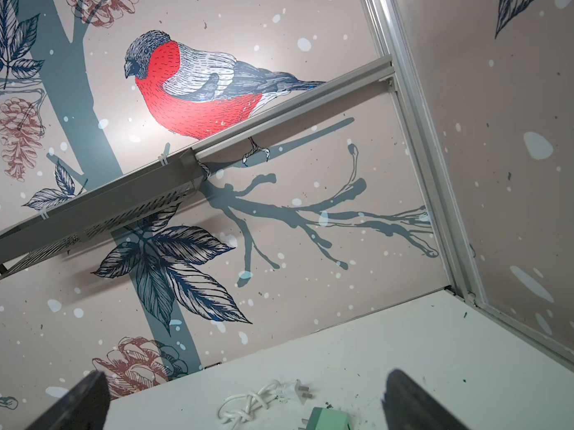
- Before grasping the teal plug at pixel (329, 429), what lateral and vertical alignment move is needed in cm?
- right 9.8 centimetres, down 25.8 centimetres
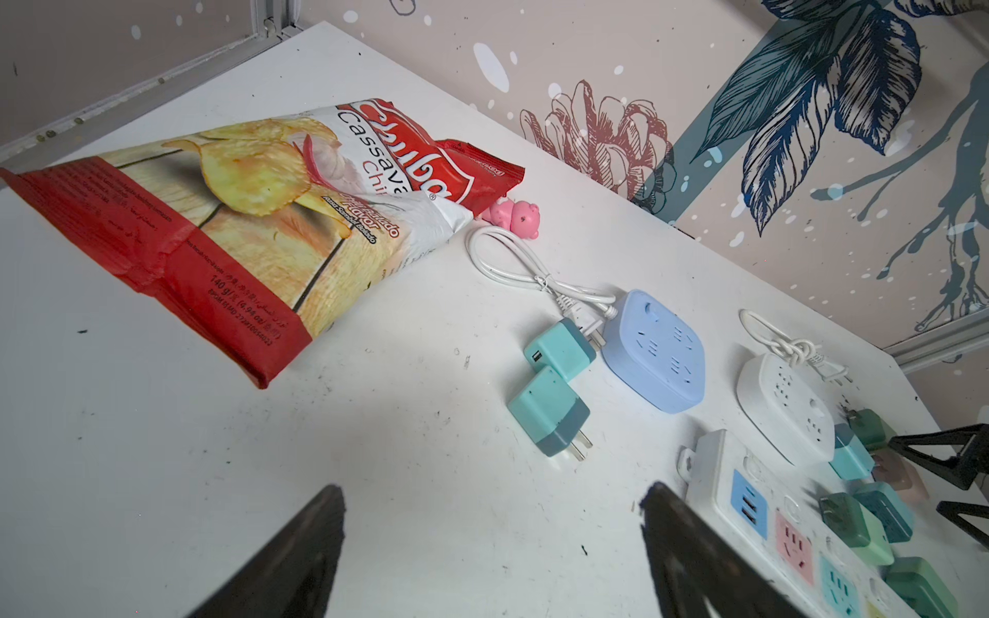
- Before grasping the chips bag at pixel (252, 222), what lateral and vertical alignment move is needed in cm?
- left 12.7 centimetres, up 3.9 centimetres
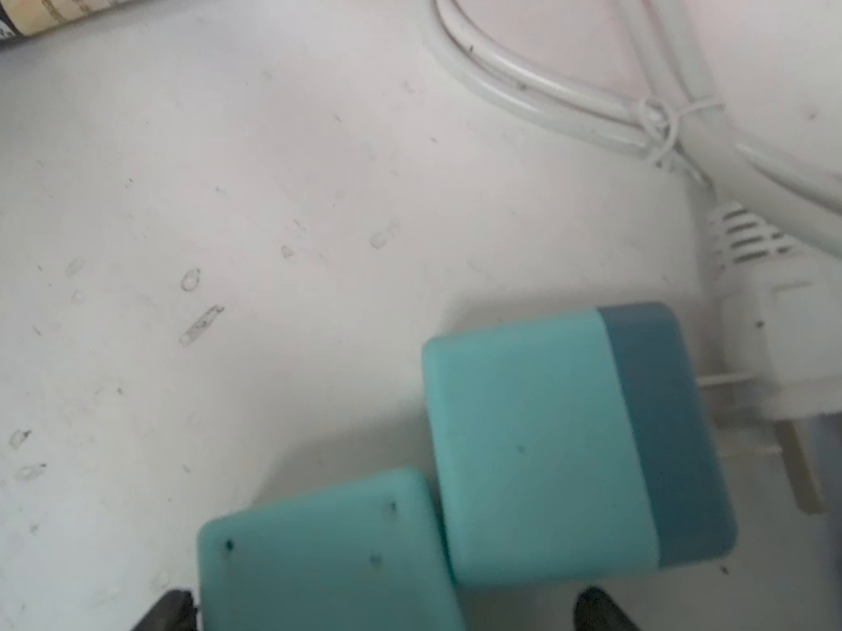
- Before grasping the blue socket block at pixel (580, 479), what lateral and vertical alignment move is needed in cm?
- right 3.3 centimetres, up 2.4 centimetres
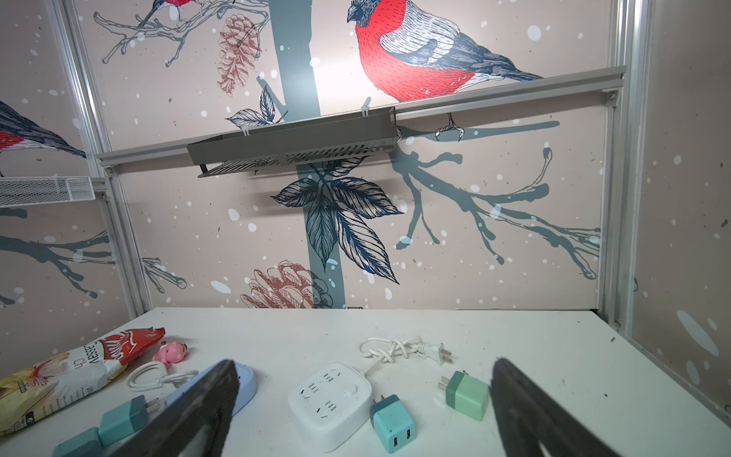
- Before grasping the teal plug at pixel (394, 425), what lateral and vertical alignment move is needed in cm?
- right 3.7 centimetres, down 24.2 centimetres
